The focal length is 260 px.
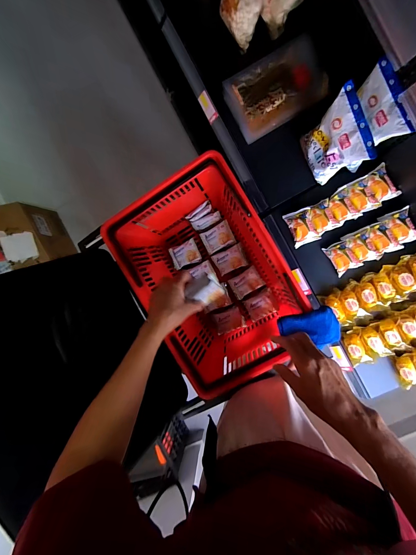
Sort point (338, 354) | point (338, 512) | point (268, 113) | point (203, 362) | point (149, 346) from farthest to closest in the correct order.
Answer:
point (338, 354) → point (268, 113) → point (203, 362) → point (149, 346) → point (338, 512)

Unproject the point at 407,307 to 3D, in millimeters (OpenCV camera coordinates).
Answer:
(621, 92, 807)

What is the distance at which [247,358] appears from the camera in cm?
66.1

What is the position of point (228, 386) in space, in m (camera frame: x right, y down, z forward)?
(0.049, 0.256, 0.611)

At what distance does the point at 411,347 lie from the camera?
796mm

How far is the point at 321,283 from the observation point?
85.0 cm

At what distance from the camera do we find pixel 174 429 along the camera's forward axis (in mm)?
1297

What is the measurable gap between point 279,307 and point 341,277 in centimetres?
22.6

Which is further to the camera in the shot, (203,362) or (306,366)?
(203,362)

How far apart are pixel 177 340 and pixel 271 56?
810 mm

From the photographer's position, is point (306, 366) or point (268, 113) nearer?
point (306, 366)

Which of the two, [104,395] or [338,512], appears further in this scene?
[104,395]

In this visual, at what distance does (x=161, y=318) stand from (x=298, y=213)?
0.572 meters

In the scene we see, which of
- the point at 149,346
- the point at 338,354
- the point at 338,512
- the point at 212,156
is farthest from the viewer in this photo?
the point at 338,354

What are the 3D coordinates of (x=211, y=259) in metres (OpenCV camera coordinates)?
(0.011, -0.056, 0.811)

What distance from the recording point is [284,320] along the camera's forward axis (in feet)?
1.931

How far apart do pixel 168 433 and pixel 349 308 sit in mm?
979

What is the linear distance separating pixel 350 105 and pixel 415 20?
417mm

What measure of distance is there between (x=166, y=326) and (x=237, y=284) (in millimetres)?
378

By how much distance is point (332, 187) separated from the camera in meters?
0.831

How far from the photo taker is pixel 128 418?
1.280 ft

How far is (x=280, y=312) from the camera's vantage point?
785mm

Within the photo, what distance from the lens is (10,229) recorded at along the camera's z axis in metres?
1.124
